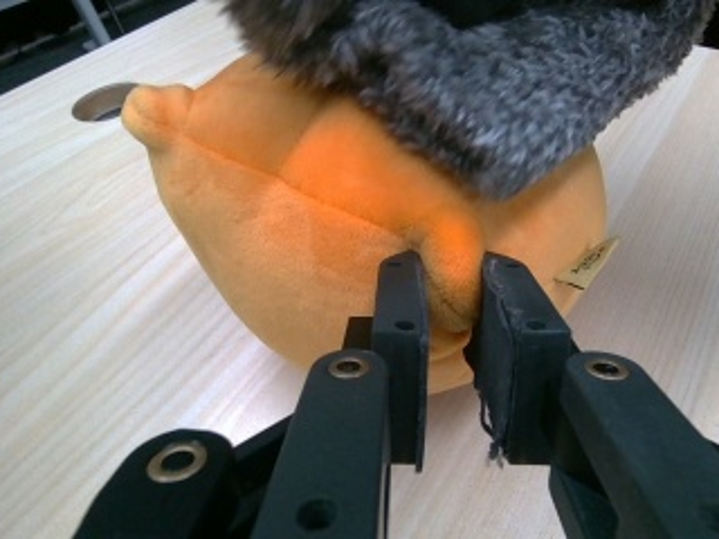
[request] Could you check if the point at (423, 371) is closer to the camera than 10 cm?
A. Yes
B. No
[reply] A
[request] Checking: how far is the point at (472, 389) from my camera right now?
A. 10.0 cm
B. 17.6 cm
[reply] B
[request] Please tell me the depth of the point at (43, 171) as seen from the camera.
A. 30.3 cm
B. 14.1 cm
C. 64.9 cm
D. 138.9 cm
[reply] A
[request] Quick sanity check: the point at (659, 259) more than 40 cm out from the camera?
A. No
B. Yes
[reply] A
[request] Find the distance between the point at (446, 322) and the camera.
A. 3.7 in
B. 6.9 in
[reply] A
